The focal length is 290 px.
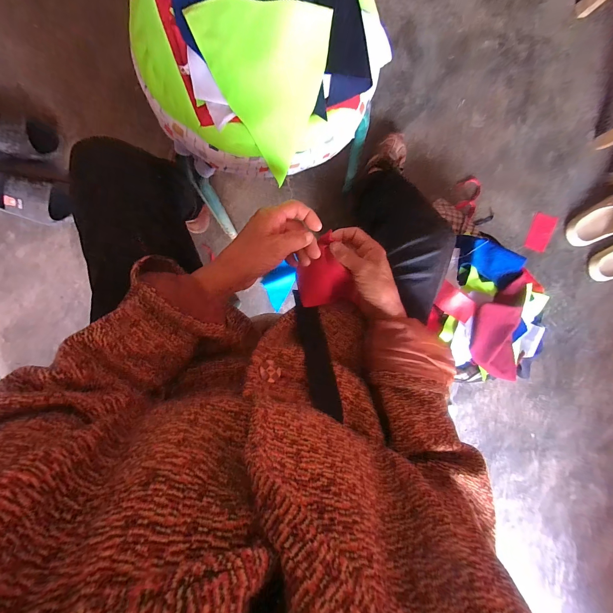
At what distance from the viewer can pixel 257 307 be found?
78.6 centimetres

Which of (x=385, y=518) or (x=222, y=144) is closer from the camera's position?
(x=385, y=518)

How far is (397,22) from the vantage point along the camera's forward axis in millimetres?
716

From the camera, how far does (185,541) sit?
13.8 centimetres

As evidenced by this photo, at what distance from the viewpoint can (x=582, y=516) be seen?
865 mm

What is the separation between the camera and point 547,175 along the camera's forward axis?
752mm

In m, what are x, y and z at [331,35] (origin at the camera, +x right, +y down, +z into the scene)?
(0.028, -0.304, 0.320)

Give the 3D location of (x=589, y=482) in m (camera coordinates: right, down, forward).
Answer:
(0.842, 0.523, 0.850)

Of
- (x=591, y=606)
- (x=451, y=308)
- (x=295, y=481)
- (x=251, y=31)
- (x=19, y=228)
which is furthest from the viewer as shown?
(x=591, y=606)

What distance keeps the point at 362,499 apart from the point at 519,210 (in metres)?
0.884

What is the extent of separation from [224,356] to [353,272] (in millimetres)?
197

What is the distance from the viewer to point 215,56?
0.318 meters

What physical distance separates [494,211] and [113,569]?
98.0 centimetres

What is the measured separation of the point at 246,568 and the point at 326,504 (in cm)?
7.4

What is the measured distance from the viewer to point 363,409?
329 millimetres

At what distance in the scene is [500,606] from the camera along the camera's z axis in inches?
6.50

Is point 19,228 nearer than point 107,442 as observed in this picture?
No

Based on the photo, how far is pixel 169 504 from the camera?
150mm

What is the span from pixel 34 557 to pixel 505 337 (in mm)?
683

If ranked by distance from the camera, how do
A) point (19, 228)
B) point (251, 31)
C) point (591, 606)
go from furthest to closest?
point (591, 606), point (19, 228), point (251, 31)

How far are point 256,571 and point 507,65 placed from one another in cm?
109.4

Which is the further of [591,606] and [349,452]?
[591,606]

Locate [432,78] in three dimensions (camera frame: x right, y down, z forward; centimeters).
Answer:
(32.9, -59.4, 74.4)
